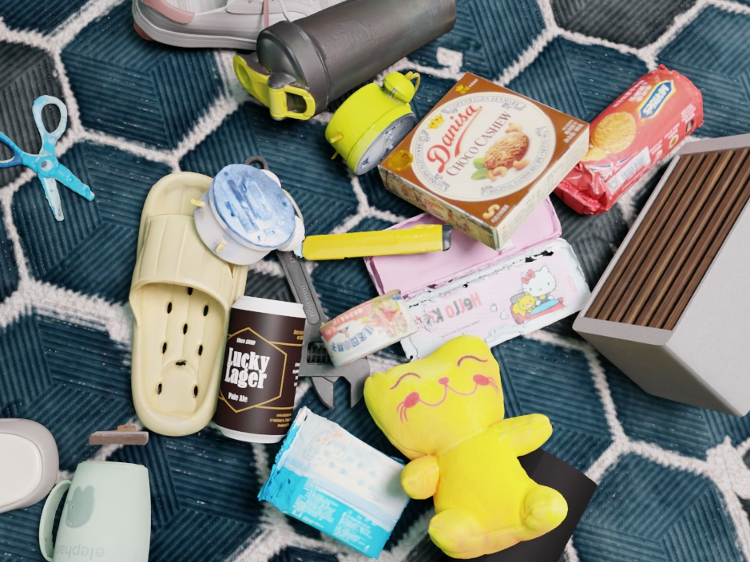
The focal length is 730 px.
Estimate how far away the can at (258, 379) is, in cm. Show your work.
Opposite edges: (270, 299), (249, 442)
True size across the view ≈ 13.5 cm
Apparent size = √((270 − 249)² + (442 − 299)²) = 145 px
Distance = focal length × true size / apparent size = 730 × 13.5 / 145 = 68.0 cm
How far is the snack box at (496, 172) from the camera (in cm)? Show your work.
Opposite edges: (378, 169), (588, 125)
True size across the view ≈ 20.8 cm
Apparent size = √((588 − 378)² + (169 − 125)²) = 215 px
Distance = focal length × true size / apparent size = 730 × 20.8 / 215 = 70.6 cm
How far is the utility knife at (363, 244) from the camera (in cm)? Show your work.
Opposite edges: (293, 251), (451, 236)
True size across the view ≈ 15.4 cm
Apparent size = √((451 − 293)² + (251 − 236)²) = 159 px
Distance = focal length × true size / apparent size = 730 × 15.4 / 159 = 70.7 cm
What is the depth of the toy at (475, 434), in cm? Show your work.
Opposite edges: (441, 345), (527, 540)
True size across the view ≈ 18.8 cm
Apparent size = √((527 − 441)² + (540 − 345)²) = 213 px
Distance = focal length × true size / apparent size = 730 × 18.8 / 213 = 64.4 cm
